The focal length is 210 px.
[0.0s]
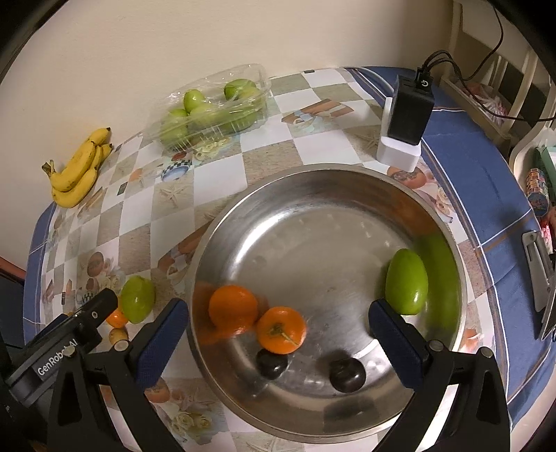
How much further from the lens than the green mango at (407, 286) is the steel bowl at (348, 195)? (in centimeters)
5.7 cm
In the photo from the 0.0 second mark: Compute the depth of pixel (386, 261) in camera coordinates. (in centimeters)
17.5 cm
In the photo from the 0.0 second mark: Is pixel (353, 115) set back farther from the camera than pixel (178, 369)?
yep
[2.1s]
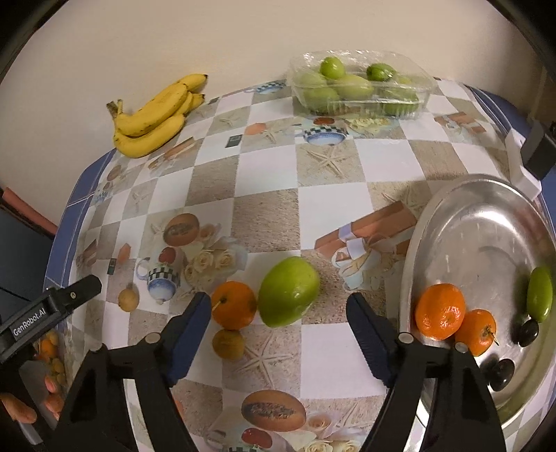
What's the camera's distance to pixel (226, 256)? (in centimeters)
19.4 cm
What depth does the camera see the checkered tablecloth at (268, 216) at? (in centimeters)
19.9 cm
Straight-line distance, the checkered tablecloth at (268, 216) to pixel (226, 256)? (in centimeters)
5.4 cm
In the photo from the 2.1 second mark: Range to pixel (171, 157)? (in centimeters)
28.6 cm
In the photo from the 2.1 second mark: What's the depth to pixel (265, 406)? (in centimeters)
13.3 cm
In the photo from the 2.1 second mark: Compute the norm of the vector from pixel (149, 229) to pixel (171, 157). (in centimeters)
12.6 cm
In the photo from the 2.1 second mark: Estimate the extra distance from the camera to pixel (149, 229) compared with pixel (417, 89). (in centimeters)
7.8 cm
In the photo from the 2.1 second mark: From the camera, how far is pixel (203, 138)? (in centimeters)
28.1 cm
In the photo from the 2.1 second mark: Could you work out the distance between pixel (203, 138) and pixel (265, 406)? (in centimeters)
33.7 cm
